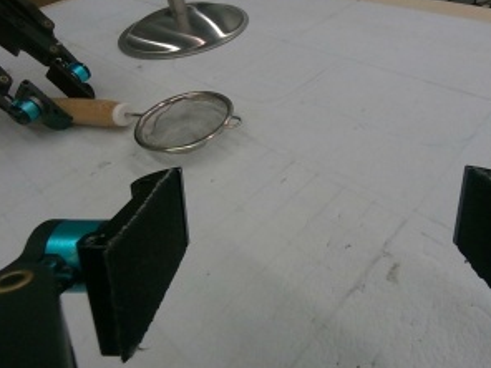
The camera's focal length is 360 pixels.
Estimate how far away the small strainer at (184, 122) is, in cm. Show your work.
Real size ≈ 7.3 cm
Edge pixels: (140, 144), (229, 100)
Size in the image = √((229 - 140)² + (144 - 100)²) = 99 px
Distance from the camera = focal length × real size / size in the image = 360 × 7.3 / 99 = 26.5 cm
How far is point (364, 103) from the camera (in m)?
0.266
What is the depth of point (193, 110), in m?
0.283
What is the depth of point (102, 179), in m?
0.236
